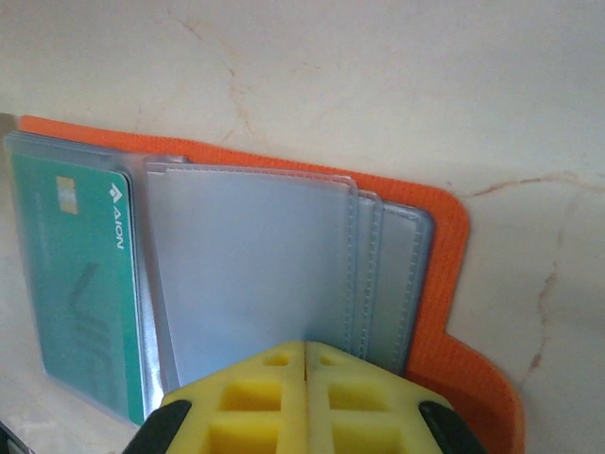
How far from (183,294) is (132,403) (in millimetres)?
52

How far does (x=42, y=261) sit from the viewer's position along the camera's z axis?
131 millimetres

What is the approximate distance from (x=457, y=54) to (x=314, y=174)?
0.116ft

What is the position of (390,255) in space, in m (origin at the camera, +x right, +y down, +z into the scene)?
(0.019, 0.006, 0.077)

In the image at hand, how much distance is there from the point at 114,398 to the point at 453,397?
0.11 metres

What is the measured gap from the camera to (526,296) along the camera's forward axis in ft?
0.22

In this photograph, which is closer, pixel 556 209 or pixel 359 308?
pixel 556 209

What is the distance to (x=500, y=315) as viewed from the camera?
0.07 meters

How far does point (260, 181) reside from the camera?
8.6 centimetres

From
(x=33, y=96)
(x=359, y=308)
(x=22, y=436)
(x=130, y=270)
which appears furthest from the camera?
(x=22, y=436)

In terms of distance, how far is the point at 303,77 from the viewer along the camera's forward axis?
79 mm

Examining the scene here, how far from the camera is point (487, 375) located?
0.07m

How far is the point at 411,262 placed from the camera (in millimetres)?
75

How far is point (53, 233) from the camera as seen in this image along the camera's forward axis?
123mm

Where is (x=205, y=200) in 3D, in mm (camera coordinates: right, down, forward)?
(-24, -7, 93)

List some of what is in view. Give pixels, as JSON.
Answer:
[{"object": "clear sleeves", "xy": [255, 265]}]

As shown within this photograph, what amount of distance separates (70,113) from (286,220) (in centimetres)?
9.4

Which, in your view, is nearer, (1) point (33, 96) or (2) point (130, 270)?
(2) point (130, 270)
